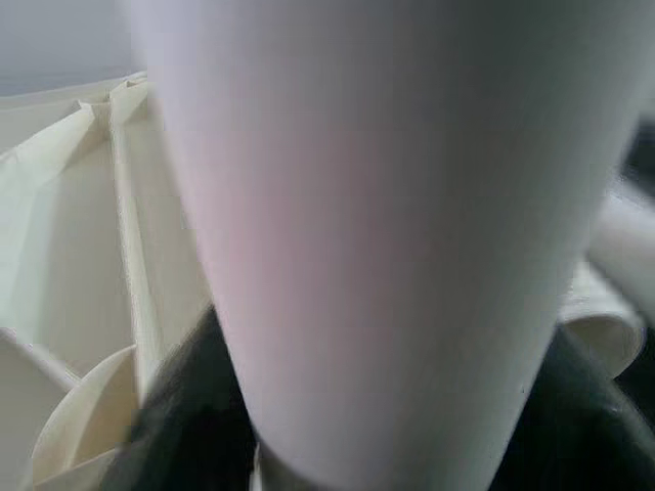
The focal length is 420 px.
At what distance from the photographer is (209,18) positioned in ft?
0.143

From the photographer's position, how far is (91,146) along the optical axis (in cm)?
33.3

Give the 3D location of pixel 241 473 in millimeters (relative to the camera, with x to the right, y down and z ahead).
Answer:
(-13, 36, 64)

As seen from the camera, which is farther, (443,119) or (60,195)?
(60,195)

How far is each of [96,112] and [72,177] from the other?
0.345 ft

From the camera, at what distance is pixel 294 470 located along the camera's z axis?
0.203 ft

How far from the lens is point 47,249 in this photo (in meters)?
0.244

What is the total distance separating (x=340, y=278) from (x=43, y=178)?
1.082 feet

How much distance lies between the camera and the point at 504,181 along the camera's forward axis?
0.046 meters

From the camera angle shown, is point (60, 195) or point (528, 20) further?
point (60, 195)

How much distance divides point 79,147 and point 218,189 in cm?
34.1

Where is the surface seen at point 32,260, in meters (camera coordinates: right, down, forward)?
(-0.167, 0.011, 0.237)

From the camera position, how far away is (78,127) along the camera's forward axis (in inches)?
14.10

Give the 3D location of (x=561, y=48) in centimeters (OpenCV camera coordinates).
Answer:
(2.3, -1.9, 4.0)

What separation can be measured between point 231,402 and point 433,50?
0.052 metres

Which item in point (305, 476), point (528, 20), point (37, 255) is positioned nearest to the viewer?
point (528, 20)

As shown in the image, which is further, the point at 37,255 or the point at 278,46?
the point at 37,255

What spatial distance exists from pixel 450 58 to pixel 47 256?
0.265m

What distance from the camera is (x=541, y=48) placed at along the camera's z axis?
4.0 centimetres

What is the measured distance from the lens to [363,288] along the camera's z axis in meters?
0.052

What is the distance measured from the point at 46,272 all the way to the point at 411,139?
24.8cm

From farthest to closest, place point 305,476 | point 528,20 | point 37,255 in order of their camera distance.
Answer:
point 37,255
point 305,476
point 528,20

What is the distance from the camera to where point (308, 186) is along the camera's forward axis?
47 millimetres
